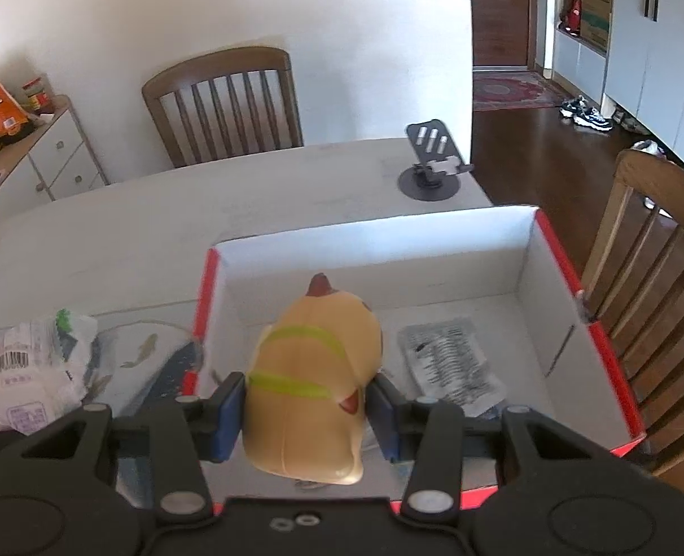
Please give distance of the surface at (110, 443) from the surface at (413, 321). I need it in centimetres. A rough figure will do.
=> roughly 31 cm
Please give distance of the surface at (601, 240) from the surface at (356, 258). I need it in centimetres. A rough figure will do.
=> roughly 53 cm
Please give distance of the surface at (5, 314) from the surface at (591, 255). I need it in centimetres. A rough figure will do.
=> roughly 94 cm
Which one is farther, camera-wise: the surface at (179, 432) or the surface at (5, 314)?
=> the surface at (5, 314)
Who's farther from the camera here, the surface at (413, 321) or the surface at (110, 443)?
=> the surface at (413, 321)
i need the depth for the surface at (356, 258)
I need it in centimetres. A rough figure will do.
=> roughly 33 cm
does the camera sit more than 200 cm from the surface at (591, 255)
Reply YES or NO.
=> NO
